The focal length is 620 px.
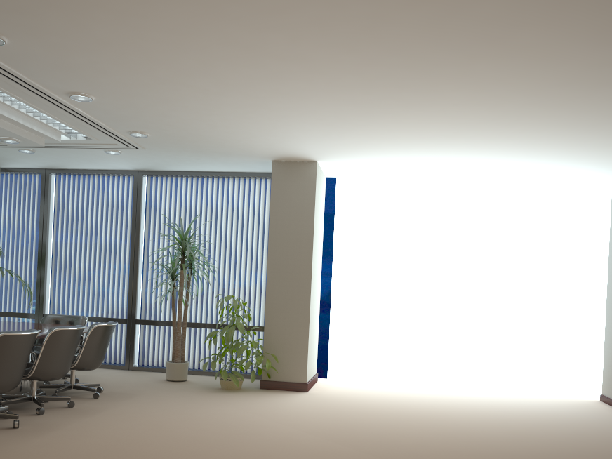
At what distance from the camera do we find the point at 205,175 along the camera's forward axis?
30.7ft

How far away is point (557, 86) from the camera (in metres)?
5.12

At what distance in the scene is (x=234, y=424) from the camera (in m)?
5.81

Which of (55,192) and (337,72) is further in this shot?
(55,192)

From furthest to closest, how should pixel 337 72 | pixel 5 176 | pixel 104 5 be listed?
pixel 5 176
pixel 337 72
pixel 104 5

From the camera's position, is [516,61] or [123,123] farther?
[123,123]

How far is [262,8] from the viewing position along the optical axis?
13.1 ft

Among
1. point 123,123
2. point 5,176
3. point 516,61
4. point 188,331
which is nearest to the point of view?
point 516,61

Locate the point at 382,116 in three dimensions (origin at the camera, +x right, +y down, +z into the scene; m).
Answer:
(0.73, -1.08, 6.14)

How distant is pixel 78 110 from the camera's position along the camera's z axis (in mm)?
6365

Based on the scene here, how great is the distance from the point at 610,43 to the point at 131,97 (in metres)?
3.99

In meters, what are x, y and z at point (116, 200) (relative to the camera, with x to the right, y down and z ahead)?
(-2.93, -0.44, 9.60)

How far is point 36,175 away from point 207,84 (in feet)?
18.5

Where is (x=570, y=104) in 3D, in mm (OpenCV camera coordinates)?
(2293, -1070, 5553)

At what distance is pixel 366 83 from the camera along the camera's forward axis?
207 inches

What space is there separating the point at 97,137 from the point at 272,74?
330 cm

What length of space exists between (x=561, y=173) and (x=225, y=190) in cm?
469

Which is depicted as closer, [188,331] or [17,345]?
[17,345]

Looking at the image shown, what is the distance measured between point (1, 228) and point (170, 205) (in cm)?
284

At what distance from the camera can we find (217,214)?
30.8 ft

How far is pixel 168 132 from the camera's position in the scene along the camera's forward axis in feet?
23.5

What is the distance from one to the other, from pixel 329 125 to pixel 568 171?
11.8 ft

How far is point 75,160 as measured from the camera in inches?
353
